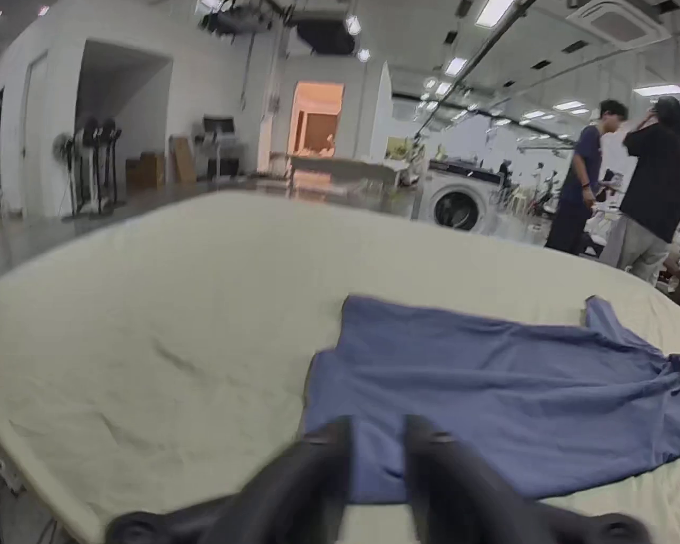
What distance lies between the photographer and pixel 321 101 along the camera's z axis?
648.2cm

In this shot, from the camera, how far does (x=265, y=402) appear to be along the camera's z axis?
0.269 metres

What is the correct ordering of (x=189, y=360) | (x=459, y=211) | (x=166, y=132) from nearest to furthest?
(x=189, y=360), (x=459, y=211), (x=166, y=132)

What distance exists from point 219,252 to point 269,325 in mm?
285

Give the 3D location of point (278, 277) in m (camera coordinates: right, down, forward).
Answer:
(-0.109, 0.009, 0.523)

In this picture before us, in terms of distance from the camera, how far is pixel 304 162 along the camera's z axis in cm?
214.7

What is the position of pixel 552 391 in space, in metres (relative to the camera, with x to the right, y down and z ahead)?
(0.257, 0.146, 0.286)

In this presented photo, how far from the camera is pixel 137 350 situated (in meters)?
0.302

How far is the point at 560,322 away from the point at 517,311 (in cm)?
9.6

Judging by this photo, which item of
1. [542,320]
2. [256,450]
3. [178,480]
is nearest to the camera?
[178,480]

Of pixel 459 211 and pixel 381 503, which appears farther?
pixel 459 211

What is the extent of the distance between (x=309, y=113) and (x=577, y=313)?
734.1cm

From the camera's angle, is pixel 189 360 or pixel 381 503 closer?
pixel 381 503

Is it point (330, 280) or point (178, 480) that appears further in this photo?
point (330, 280)

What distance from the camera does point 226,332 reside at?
14.25 inches

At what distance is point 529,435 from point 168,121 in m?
5.964

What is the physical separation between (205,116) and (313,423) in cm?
629.2

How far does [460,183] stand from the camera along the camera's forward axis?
6.682ft

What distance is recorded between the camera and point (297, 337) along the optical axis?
1.220ft

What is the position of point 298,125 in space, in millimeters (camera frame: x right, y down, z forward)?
(-1077, -3545, 6750)

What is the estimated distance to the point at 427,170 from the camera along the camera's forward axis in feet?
6.742

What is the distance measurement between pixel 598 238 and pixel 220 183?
22.556 ft

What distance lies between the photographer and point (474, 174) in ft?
6.540
